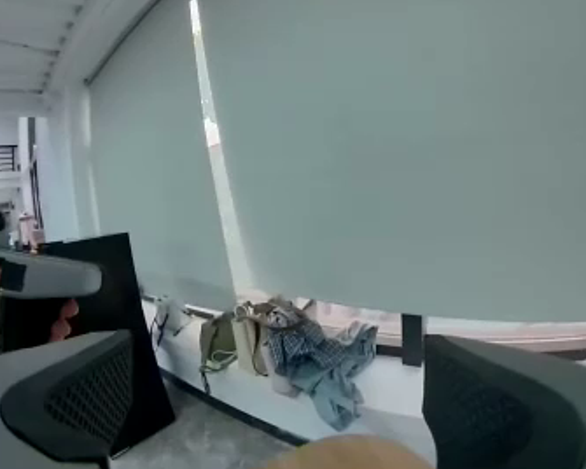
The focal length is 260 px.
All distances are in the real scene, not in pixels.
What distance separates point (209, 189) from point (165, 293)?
94.8 centimetres
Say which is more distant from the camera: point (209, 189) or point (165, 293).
point (165, 293)
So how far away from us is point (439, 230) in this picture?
78.2 centimetres
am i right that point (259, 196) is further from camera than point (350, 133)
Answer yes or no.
yes
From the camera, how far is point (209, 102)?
117.9 centimetres
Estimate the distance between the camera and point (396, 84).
74.4 centimetres
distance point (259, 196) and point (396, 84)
70.0 centimetres
